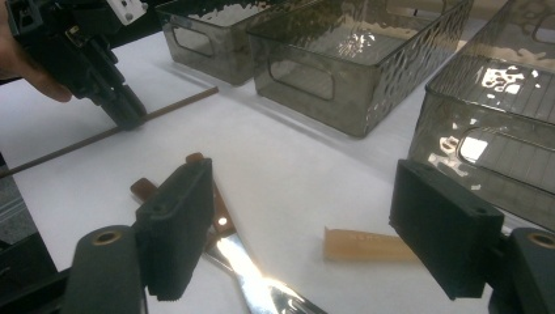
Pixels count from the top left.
camera-to-spot at pixel column 443, row 107 minus camera-to-spot at pixel column 429, row 192? Answer in a sentence. Answer: With the spot at pixel column 429, row 192 set to zero depth, the spot at pixel column 443, row 107 sits at 11.4 cm.
What depth does the camera see the spot at pixel column 102, row 54 at? Answer in a sentence. Answer: The distance from the camera to the spot at pixel column 102, row 54 comes out to 28.6 cm.
The spot at pixel column 467, row 122 is how far from the camera? Answer in a sentence. Answer: The distance between the lens and the spot at pixel column 467, row 122 is 18.6 cm.
